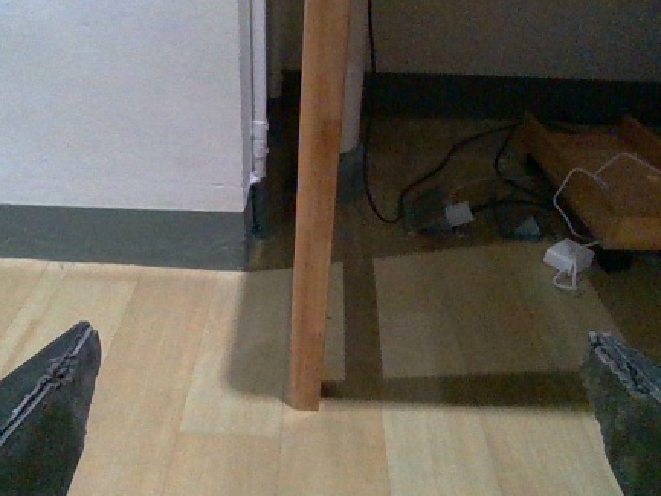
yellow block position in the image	Yellow block not found
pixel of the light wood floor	column 182, row 460
